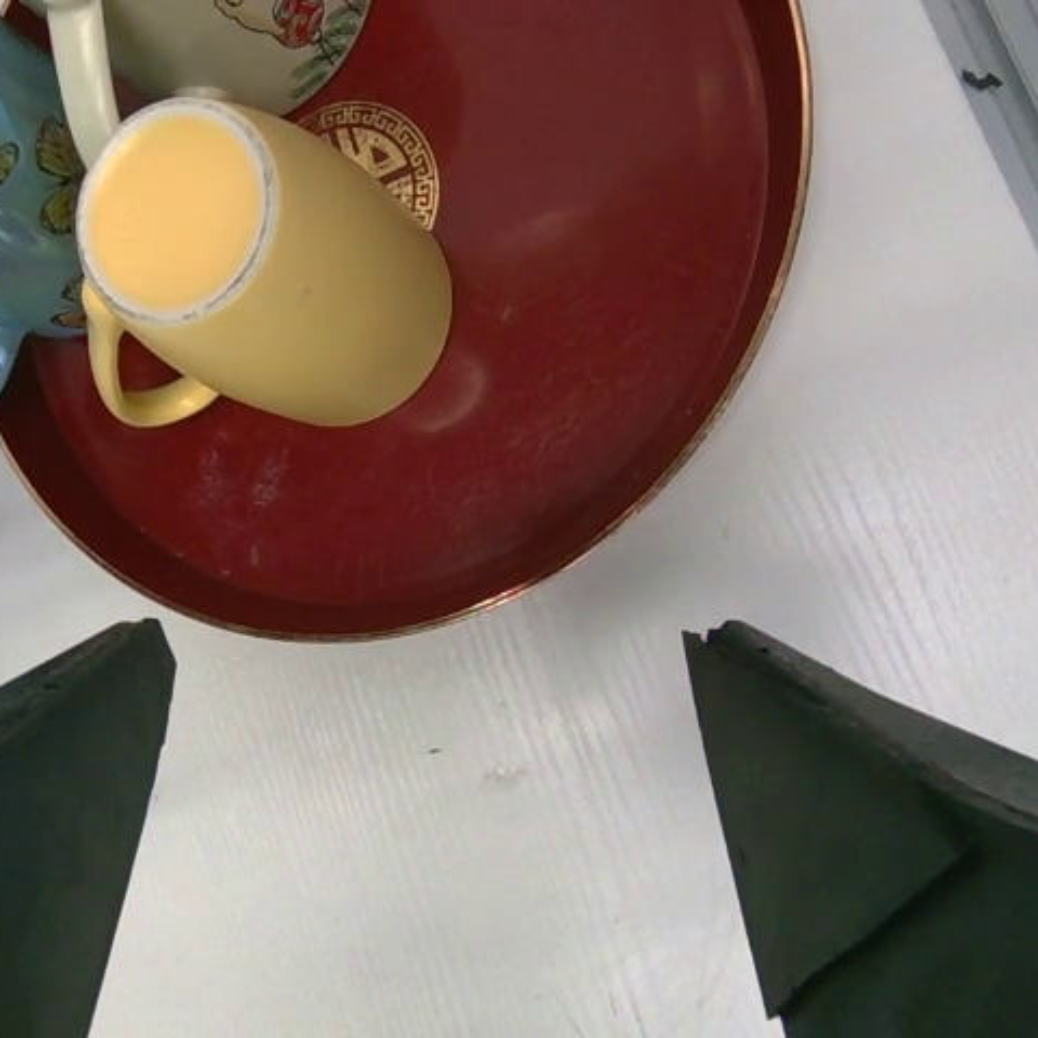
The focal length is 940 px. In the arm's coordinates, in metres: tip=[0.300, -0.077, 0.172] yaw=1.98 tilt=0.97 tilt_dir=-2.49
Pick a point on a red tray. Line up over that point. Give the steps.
Red tray: at (608, 113)
Going straight down, the gripper lands at: (595, 604)
Gap right in the image ≈ 0.007 m
Gap up in the image ≈ 0.156 m
Image right, in the arm's axes = (cos(yaw), sin(yaw)) = (cos(1.98), sin(1.98)) = (-0.398, 0.917)
Image up, in the arm's axes = (-sin(yaw), cos(yaw)) = (-0.917, -0.398)
Move = gap right × image right + gap up × image up = 0.007 × (-0.398, 0.917) + 0.156 × (-0.917, -0.398) = (-0.146, -0.056) m
Target = tip + move = (0.300, -0.077) + (-0.146, -0.056) = (0.154, -0.133) m
Distance to move = √((-0.146)² + (-0.056)²) = 0.156 m
Lined up already (within 0.02 m)? 0.156 ≥ 0.02, so no
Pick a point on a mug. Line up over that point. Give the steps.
Mug: at (260, 258)
Going straight down, the gripper lands at: (595, 604)
Gap right in the image ≈ -0.060 m
Gap up in the image ≈ 0.084 m
Image right, in the arm's axes = (cos(yaw), sin(yaw)) = (cos(1.98), sin(1.98)) = (-0.398, 0.917)
Image up, in the arm's axes = (-sin(yaw), cos(yaw)) = (-0.917, -0.398)
Move = gap right × image right + gap up × image up = -0.060 × (-0.398, 0.917) + 0.084 × (-0.917, -0.398) = (-0.053, -0.088) m
Target = tip + move = (0.300, -0.077) + (-0.053, -0.088) = (0.247, -0.165) m
Distance to move = √((-0.053)² + (-0.088)²) = 0.103 m
Lined up already (within 0.02 m)? 0.103 ≥ 0.02, so no
